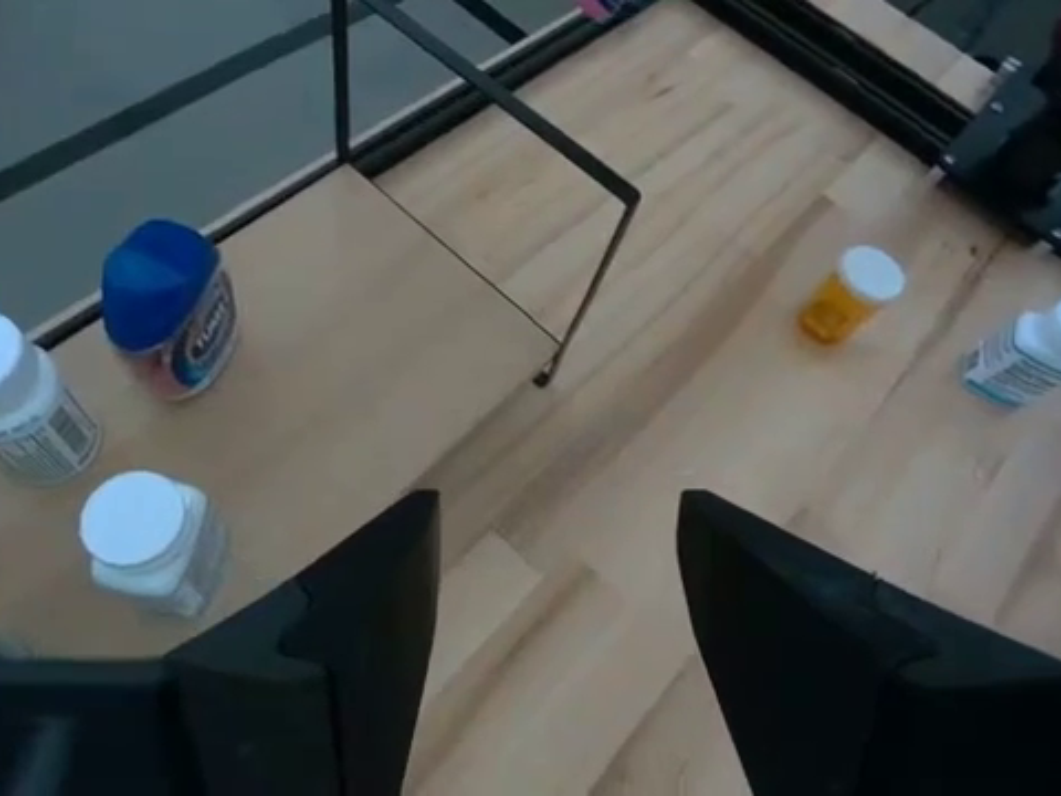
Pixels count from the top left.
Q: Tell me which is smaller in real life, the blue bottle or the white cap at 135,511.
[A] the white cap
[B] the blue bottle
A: A
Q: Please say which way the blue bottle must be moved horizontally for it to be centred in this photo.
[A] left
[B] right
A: B
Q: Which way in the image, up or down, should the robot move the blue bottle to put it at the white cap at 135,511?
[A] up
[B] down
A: B
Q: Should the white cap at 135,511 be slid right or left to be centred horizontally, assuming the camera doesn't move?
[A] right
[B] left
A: A
